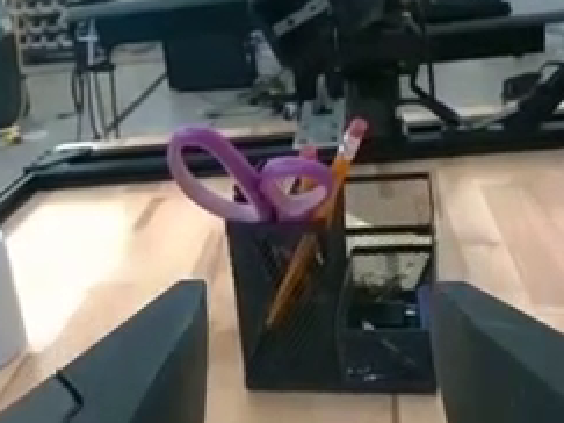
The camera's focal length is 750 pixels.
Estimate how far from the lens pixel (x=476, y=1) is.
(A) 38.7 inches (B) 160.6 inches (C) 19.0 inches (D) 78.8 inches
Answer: (A)
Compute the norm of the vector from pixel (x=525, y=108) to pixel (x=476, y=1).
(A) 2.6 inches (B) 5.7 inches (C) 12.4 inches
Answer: (C)
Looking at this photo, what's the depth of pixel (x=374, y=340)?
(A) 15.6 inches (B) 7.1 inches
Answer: (A)
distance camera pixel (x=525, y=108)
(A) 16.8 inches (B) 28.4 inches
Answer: (B)
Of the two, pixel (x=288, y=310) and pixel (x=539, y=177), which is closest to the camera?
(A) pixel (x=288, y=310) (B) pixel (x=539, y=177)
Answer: (A)
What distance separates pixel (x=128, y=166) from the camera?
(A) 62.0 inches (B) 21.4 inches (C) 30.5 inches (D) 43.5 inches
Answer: (C)
